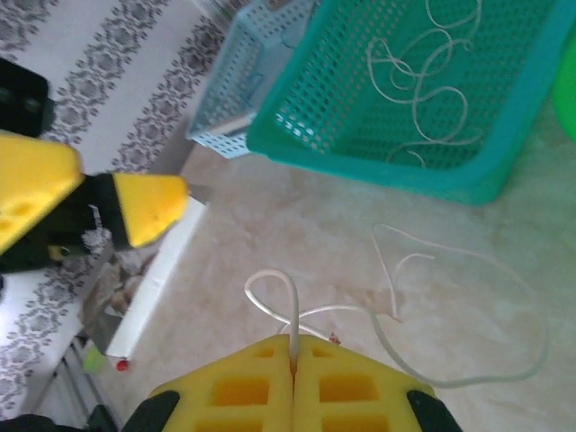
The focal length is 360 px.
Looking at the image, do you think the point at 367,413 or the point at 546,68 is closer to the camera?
the point at 367,413

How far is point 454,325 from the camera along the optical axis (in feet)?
0.88

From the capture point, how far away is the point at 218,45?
2.572 ft

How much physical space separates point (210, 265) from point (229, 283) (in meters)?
0.06

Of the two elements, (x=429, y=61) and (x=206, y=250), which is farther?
(x=206, y=250)

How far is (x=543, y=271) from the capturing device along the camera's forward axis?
247 mm

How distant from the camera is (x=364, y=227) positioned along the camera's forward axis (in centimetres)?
36.3

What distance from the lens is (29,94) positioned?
0.729 ft

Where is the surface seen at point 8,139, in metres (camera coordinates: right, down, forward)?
(-0.113, -0.033, 0.142)

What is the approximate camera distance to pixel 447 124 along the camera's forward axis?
0.35m

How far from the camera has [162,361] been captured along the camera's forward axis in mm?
474

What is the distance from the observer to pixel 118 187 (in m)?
0.26

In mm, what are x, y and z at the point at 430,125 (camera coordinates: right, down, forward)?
(145, -96, 360)

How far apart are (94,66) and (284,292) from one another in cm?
55.4

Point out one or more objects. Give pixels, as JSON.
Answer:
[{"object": "white cable", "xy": [294, 321]}]

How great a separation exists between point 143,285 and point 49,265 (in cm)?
32.8

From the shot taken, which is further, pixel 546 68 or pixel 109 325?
pixel 109 325

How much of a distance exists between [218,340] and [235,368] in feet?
1.24
